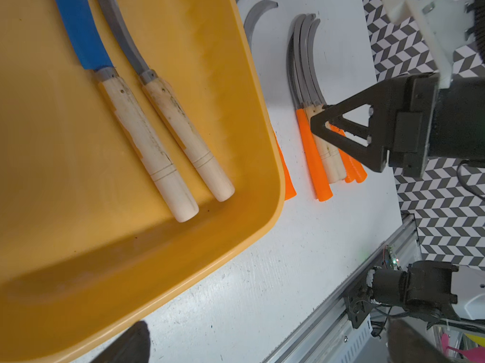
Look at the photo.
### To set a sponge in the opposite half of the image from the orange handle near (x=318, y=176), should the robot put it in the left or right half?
left

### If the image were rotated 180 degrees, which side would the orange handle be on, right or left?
left

